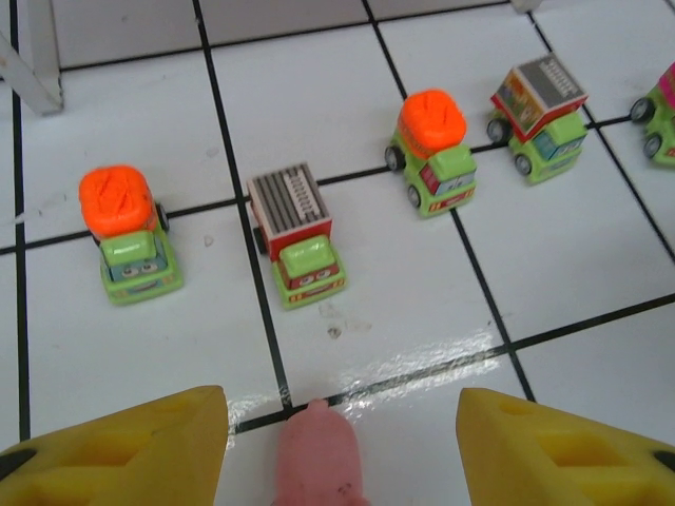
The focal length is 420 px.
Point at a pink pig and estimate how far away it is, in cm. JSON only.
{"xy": [317, 459], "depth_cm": 14.1}
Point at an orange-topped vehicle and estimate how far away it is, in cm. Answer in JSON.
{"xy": [425, 148], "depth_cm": 18.4}
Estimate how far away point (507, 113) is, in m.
0.208
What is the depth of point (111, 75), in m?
0.223
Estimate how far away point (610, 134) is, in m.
0.231
